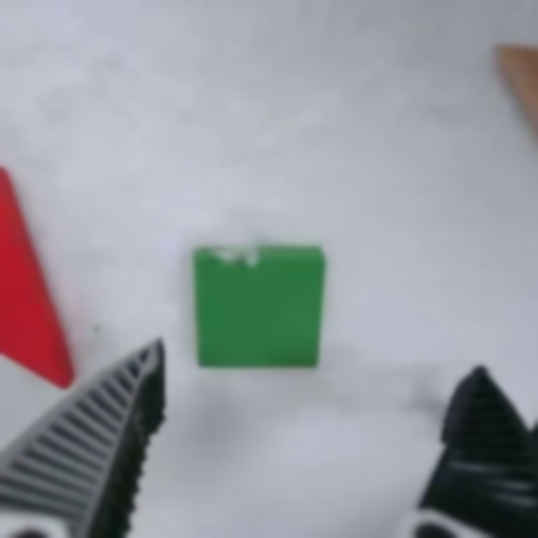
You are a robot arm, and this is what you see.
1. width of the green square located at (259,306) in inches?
1.4 inches
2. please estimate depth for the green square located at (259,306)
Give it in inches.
5.5 inches
